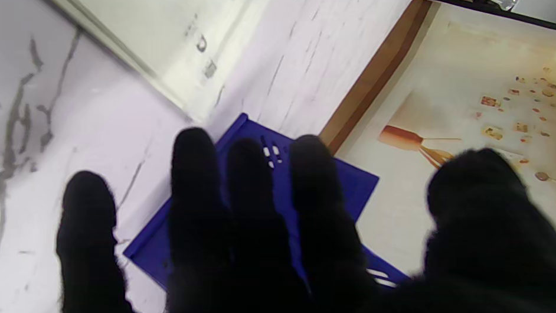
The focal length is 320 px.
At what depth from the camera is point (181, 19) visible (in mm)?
187

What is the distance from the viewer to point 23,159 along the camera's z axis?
12.3 cm

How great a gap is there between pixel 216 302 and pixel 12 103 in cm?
10.8

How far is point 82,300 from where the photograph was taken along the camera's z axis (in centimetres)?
8.2

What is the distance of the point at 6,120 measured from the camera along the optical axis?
0.363 feet

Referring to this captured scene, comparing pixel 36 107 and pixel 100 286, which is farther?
pixel 36 107

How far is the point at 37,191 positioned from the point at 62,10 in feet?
0.265

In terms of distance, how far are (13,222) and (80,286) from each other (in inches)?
3.11

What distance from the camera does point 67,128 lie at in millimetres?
139

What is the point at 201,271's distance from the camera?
9.1 cm

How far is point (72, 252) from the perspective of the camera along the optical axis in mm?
86

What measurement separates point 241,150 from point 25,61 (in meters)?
0.088

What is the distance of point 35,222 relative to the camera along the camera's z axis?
0.460 ft

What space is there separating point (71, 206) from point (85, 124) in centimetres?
7.4

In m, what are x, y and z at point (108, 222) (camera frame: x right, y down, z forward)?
(-0.054, 0.021, 0.094)

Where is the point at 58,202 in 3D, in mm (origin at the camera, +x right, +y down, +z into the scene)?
(-113, 23, 150)

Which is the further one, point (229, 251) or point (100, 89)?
point (100, 89)

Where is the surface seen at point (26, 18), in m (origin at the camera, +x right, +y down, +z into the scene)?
(-0.089, -0.050, 0.105)

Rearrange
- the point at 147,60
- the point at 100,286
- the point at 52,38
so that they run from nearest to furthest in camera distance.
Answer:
the point at 100,286
the point at 52,38
the point at 147,60

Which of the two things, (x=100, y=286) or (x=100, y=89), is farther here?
(x=100, y=89)

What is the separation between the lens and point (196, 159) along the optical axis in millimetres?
112

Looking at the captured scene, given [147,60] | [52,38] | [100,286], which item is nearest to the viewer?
[100,286]

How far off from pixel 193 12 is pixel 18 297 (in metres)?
0.189
